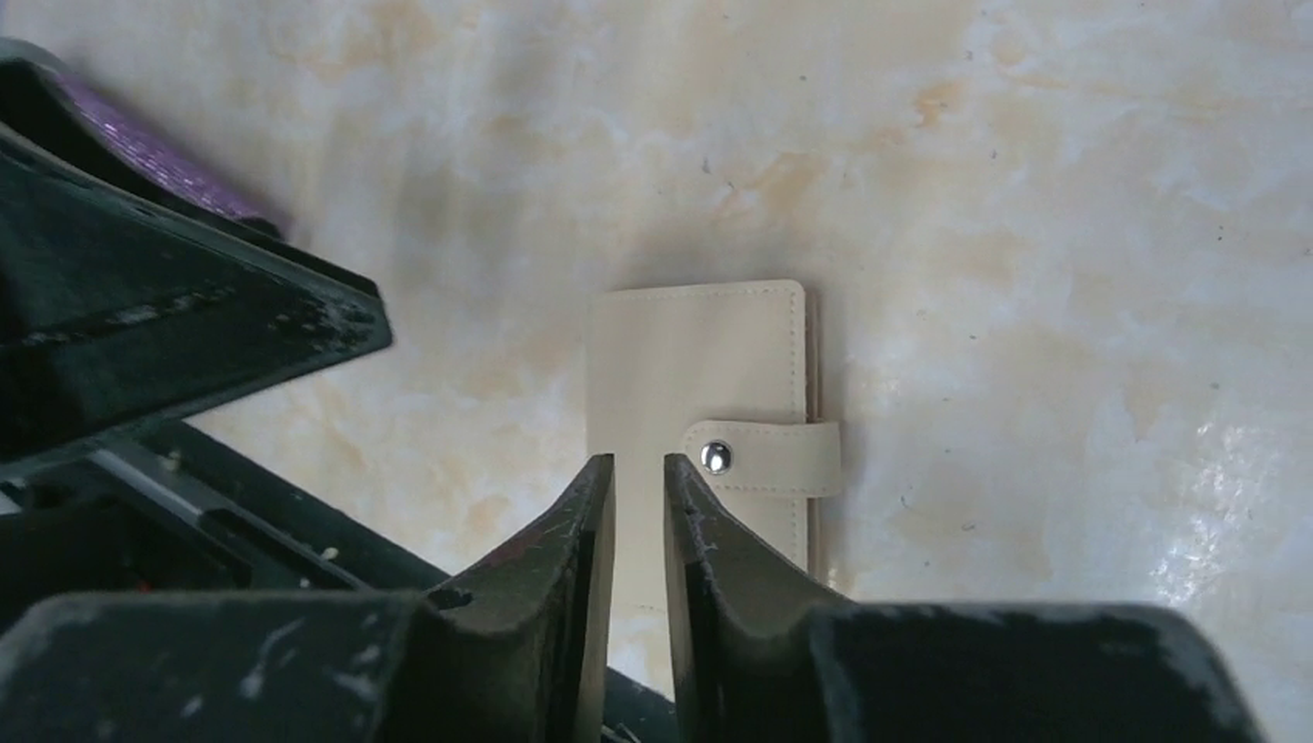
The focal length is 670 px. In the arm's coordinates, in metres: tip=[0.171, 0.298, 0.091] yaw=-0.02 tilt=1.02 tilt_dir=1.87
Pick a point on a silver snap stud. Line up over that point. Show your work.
Silver snap stud: pixel (717, 455)
Where the gripper would land: (743, 456)
Offset right in the image ~ -0.008 m
Offset up in the image ~ 0.000 m
Image right, in the arm's axes = (cos(yaw), sin(yaw)) = (cos(-0.02), sin(-0.02)) = (1.000, -0.020)
Image up, in the arm's axes = (-sin(yaw), cos(yaw)) = (0.020, 1.000)
Move = offset right * image right + offset up * image up = -0.008 * (1.000, -0.020) + 0.000 * (0.020, 1.000) = (-0.008, 0.000) m
New position = tip + move = (0.171, 0.298) + (-0.008, 0.000) = (0.163, 0.298) m
Distance to move = sqrt((-0.008)**2 + 0.000**2) = 0.008 m
Lined up to begin with (within 0.02 m)? 0.008 < 0.02, so yes
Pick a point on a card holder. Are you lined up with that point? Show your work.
Card holder: pixel (699, 349)
Where the gripper would land: (743, 456)
Offset right in the image ~ -0.016 m
Offset up in the image ~ 0.035 m
Image right, in the arm's axes = (cos(yaw), sin(yaw)) = (cos(-0.02), sin(-0.02)) = (1.000, -0.020)
Image up, in the arm's axes = (-sin(yaw), cos(yaw)) = (0.020, 1.000)
Move = offset right * image right + offset up * image up = -0.016 * (1.000, -0.020) + 0.035 * (0.020, 1.000) = (-0.015, 0.035) m
New position = tip + move = (0.171, 0.298) + (-0.015, 0.035) = (0.156, 0.333) m
Distance to move = sqrt((-0.015)**2 + 0.035**2) = 0.038 m
Lined up (within 0.02 m)? 0.038 >= 0.02, so no
